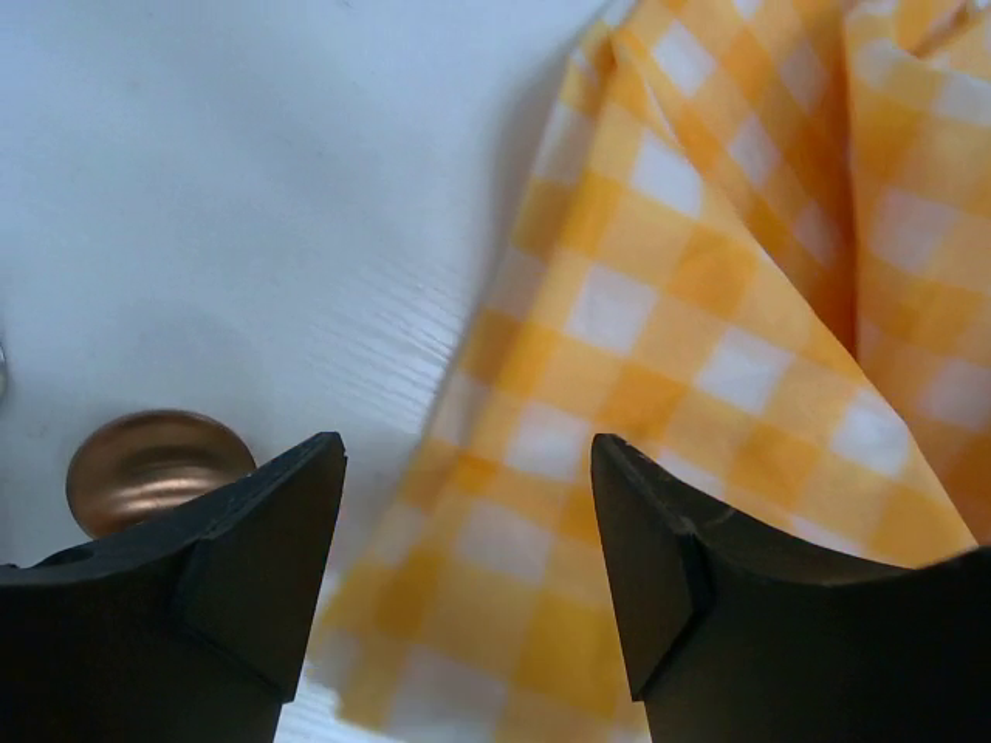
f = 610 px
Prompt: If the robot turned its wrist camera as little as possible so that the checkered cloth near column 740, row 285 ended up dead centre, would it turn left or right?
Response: right

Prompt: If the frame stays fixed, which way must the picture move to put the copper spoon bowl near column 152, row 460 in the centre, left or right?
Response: right

